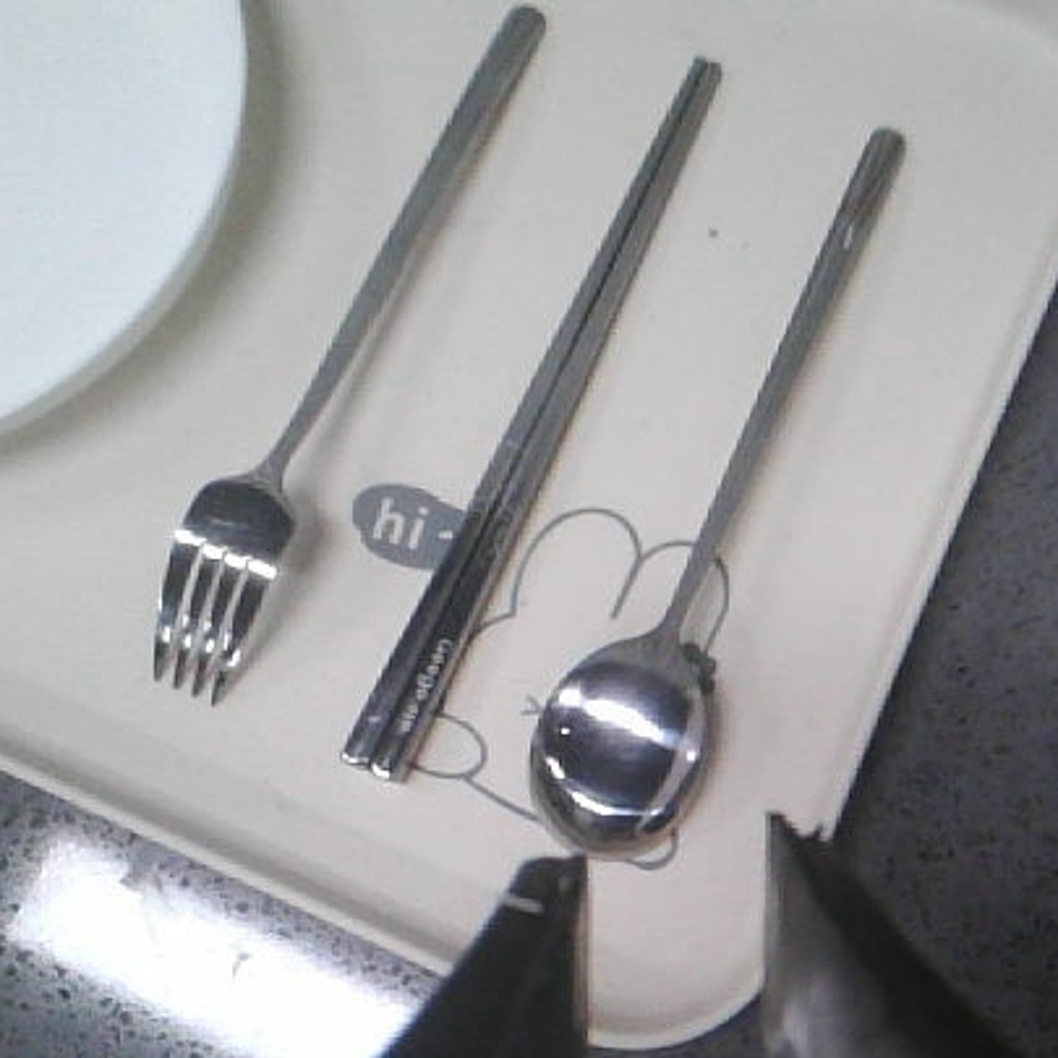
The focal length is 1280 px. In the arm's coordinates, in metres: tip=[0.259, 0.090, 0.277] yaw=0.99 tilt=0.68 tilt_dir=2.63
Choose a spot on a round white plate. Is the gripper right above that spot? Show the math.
Round white plate: at (30, 150)
Going straight down, the gripper lands at: (734, 986)
Error right in the picture ~ -0.167 m
Error up in the picture ~ 0.204 m
Picture right, in the arm's axes = (cos(yaw), sin(yaw)) = (cos(0.99), sin(0.99)) = (0.549, 0.836)
Picture up, in the arm's axes = (-sin(yaw), cos(yaw)) = (-0.836, 0.549)
Move = error right * picture right + error up * picture up = -0.167 * (0.549, 0.836) + 0.204 * (-0.836, 0.549) = (-0.262, -0.028) m
Goal = tip + move = (0.259, 0.090) + (-0.262, -0.028) = (-0.003, 0.062) m
Distance to move = sqrt((-0.262)**2 + (-0.028)**2) = 0.263 m
Lined up (within 0.02 m)? 0.263 >= 0.02, so no
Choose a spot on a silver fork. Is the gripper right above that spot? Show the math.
Silver fork: at (233, 534)
Going straight down, the gripper lands at: (734, 986)
Error right in the picture ~ -0.106 m
Error up in the picture ~ 0.097 m
Picture right, in the arm's axes = (cos(yaw), sin(yaw)) = (cos(0.99), sin(0.99)) = (0.549, 0.836)
Picture up, in the arm's axes = (-sin(yaw), cos(yaw)) = (-0.836, 0.549)
Move = error right * picture right + error up * picture up = -0.106 * (0.549, 0.836) + 0.097 * (-0.836, 0.549) = (-0.139, -0.035) m
Goal = tip + move = (0.259, 0.090) + (-0.139, -0.035) = (0.120, 0.055) m
Distance to move = sqrt((-0.139)**2 + (-0.035)**2) = 0.143 m
Lined up (within 0.02 m)? 0.143 >= 0.02, so no
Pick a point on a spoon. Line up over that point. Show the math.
Spoon: at (623, 737)
Going straight down, the gripper lands at: (734, 986)
Error right in the picture ~ -0.021 m
Error up in the picture ~ 0.051 m
Picture right, in the arm's axes = (cos(yaw), sin(yaw)) = (cos(0.99), sin(0.99)) = (0.549, 0.836)
Picture up, in the arm's axes = (-sin(yaw), cos(yaw)) = (-0.836, 0.549)
Move = error right * picture right + error up * picture up = -0.021 * (0.549, 0.836) + 0.051 * (-0.836, 0.549) = (-0.054, 0.010) m
Goal = tip + move = (0.259, 0.090) + (-0.054, 0.010) = (0.205, 0.100) m
Distance to move = sqrt((-0.054)**2 + 0.010**2) = 0.055 m
Lined up to begin with (within 0.02 m)? 0.055 >= 0.02, so no
